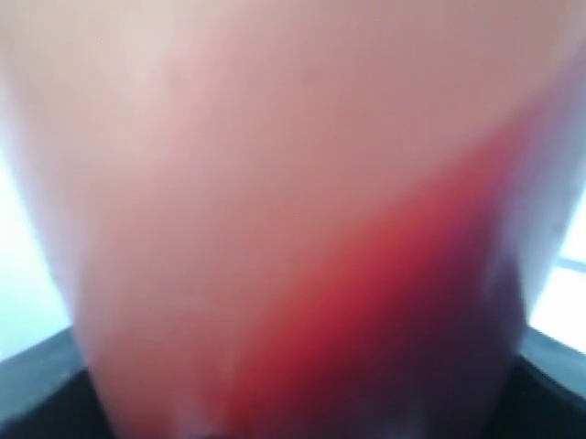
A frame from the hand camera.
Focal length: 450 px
If I'm looking through this camera, how far away is the surface at x=565, y=262? Measure in cm. 28.8 centimeters
how far away is the surface at x=565, y=262 from the surface at x=572, y=317
Measure in cm. 3.4 centimeters
The surface at x=554, y=313 — depth? Measure in cm. 28.6 centimeters
what depth is the surface at x=572, y=317 at
Measure in cm. 27.7 centimeters
